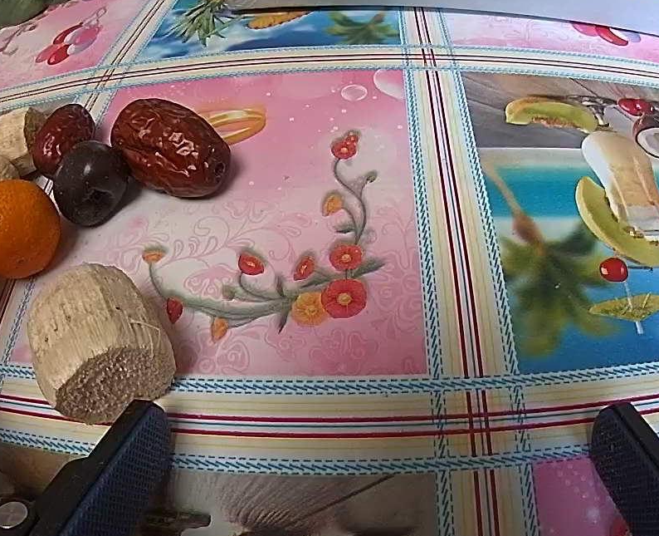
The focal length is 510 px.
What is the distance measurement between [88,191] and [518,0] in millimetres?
208

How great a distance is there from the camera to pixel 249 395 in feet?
0.403

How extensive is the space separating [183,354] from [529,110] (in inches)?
5.83

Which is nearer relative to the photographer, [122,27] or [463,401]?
[463,401]

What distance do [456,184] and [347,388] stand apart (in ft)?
0.249

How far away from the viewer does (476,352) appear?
4.88 inches

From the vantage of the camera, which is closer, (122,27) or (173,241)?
(173,241)

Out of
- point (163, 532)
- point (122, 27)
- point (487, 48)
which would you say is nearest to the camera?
point (163, 532)

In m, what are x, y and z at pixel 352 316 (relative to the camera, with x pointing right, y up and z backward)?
(0.006, -0.013, -0.133)

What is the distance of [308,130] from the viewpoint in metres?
0.177

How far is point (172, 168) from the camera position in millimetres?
151

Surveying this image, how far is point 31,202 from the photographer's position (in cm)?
13.5

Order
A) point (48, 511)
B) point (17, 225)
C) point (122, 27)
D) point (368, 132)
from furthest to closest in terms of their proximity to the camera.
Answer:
point (122, 27) → point (368, 132) → point (17, 225) → point (48, 511)

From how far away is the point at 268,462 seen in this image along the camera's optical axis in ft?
0.369

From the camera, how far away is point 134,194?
16.7 cm

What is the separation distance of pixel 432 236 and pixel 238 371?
67 mm

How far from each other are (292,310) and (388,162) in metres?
0.062

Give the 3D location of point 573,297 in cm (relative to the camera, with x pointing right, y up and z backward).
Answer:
(6.8, -0.8, -13.0)

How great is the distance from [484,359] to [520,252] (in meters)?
0.036

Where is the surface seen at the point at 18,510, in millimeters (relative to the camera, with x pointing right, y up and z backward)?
(-54, -41, -68)

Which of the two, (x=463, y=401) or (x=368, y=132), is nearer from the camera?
(x=463, y=401)

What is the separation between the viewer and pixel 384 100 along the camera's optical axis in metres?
0.183

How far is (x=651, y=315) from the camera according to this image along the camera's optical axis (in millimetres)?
124
